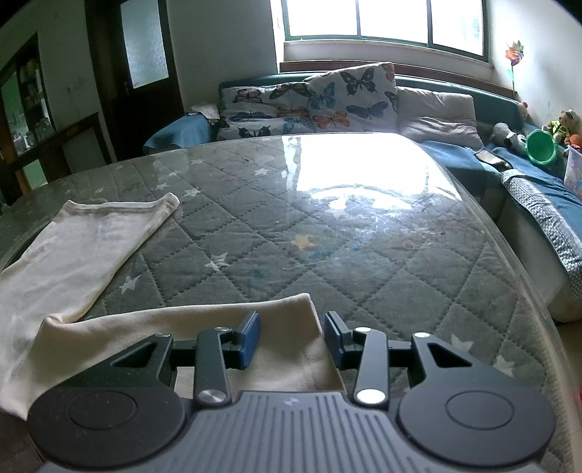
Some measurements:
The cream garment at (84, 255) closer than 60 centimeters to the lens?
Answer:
Yes
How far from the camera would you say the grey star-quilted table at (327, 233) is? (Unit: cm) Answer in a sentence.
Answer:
I'd estimate 25.2 centimeters.
